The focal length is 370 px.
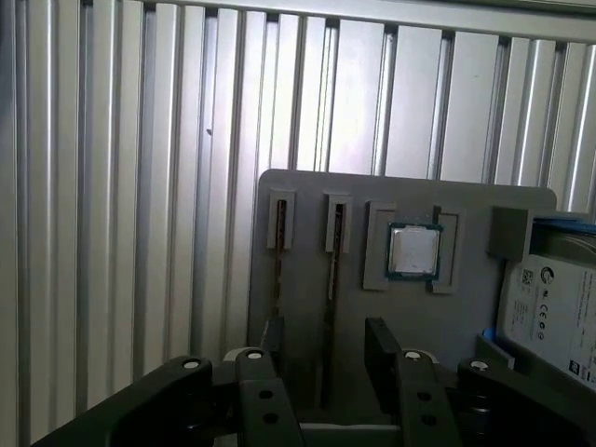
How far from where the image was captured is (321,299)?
0.828 ft

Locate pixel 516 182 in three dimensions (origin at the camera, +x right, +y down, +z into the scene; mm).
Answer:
(154, -32, 258)

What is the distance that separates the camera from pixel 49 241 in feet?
0.819

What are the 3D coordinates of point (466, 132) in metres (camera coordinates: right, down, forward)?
(0.115, -0.066, 0.252)

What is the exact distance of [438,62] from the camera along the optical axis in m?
0.246

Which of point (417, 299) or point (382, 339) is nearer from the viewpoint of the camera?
point (382, 339)

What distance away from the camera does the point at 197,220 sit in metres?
0.252

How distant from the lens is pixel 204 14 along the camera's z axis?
23.8 cm

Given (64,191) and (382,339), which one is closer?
(382,339)

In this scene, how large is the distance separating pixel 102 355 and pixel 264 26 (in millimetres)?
252

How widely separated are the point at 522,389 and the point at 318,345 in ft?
0.564

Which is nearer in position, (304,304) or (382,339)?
(382,339)

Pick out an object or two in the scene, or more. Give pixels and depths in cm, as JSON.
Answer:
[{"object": "square silver processor chip", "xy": [414, 250], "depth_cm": 23.9}]

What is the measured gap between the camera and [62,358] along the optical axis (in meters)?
0.259

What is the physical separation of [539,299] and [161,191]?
0.247m

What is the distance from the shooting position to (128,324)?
0.258 metres

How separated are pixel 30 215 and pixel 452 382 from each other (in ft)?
0.894

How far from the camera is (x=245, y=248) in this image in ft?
0.836
